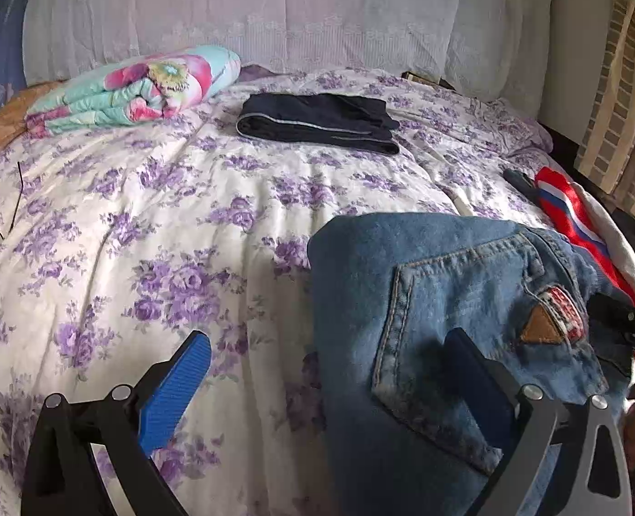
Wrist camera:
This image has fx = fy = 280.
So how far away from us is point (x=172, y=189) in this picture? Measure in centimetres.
24.2

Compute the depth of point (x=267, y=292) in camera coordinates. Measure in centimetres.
16.8

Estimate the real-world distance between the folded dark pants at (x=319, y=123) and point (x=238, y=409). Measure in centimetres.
39.5

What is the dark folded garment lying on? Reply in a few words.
The floral sheet on the bed

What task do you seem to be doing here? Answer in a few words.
Folding or sorting clothes

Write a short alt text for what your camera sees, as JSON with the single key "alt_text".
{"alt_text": "Two black gripper jaws over a bed with a purple floral sheet, with folded clothes and a bright floral bundle on it."}

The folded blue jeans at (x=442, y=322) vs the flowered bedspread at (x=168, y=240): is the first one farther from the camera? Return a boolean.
false

